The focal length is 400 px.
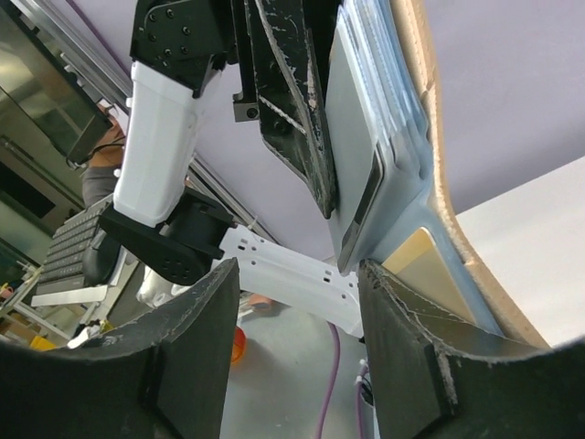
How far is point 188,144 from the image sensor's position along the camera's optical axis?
0.356m

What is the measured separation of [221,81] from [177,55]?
1.233ft

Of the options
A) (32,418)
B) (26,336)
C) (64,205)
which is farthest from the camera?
(64,205)

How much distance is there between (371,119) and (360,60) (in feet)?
0.057

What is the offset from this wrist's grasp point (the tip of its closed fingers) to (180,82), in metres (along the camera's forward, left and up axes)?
(0.157, 0.088, 0.123)

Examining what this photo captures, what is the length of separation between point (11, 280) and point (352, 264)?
535.6 cm

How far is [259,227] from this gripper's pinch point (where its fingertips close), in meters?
0.667

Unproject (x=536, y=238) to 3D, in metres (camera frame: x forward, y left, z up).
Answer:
(0.557, -0.351, -0.027)

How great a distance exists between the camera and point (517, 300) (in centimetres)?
51.1

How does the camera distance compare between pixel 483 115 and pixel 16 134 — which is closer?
pixel 483 115

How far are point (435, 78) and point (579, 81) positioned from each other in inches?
25.31

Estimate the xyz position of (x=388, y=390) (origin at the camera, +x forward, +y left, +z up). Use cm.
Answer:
(9.5, -2.3, -4.1)

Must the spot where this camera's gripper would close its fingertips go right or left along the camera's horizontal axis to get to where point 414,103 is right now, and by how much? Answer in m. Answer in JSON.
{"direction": "right", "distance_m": 0.028}

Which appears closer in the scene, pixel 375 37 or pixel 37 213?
pixel 375 37

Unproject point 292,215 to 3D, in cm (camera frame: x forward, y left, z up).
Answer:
(79.8, -0.2, 0.8)

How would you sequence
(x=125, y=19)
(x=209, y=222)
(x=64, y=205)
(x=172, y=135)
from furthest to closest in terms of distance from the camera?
(x=64, y=205) > (x=125, y=19) > (x=209, y=222) > (x=172, y=135)

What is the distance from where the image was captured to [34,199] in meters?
4.619

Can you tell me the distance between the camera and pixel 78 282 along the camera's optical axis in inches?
24.72

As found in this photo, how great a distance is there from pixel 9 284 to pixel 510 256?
490.9cm

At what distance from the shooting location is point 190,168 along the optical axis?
733 mm

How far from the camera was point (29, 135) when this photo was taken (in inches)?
173.74

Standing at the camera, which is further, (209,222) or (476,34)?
(476,34)

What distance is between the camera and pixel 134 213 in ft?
1.327

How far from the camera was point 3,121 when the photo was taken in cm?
429.9

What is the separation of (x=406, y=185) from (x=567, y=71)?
63.7 cm

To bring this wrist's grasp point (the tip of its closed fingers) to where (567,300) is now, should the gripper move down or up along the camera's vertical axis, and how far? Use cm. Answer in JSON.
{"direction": "down", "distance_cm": 8.1}

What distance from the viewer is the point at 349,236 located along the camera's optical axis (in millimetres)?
142
